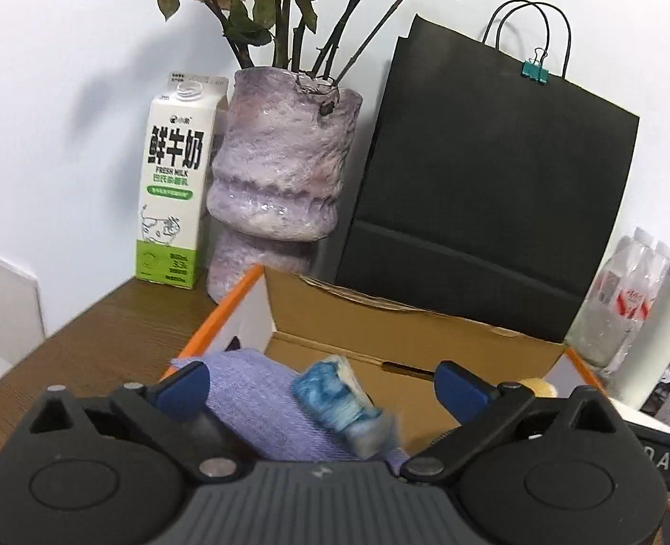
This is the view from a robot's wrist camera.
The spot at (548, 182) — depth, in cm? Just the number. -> 28.2
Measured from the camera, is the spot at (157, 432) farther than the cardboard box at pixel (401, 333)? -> Nope
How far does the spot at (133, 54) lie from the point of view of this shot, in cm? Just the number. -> 37.4
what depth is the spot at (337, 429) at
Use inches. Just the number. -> 6.8
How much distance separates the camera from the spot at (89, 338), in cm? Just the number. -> 25.4
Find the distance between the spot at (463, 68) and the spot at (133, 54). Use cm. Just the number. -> 43.7
